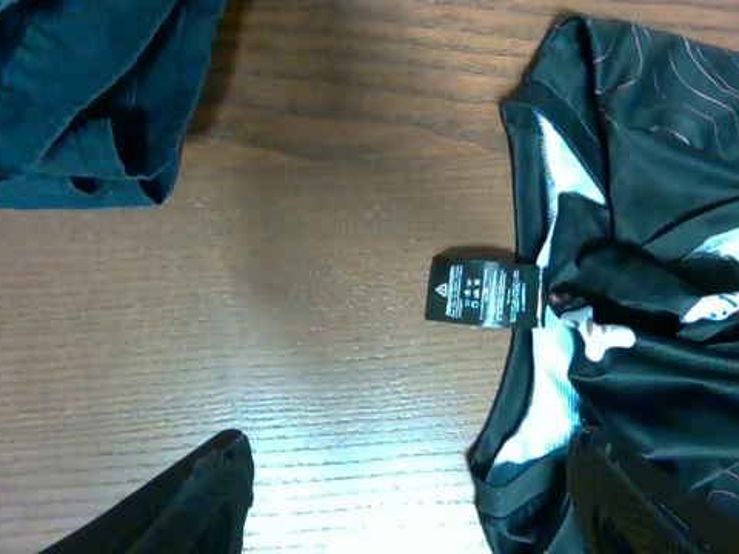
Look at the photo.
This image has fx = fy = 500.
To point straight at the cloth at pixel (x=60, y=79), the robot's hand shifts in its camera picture up.
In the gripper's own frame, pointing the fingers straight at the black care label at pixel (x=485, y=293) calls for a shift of 3.5 centimetres to the right and 3.8 centimetres down.
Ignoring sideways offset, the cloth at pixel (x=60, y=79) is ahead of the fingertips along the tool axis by 9.4 centimetres.
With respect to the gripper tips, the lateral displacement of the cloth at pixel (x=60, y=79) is 10.9 centimetres to the left.
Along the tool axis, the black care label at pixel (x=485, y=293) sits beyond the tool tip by 13.8 centimetres.
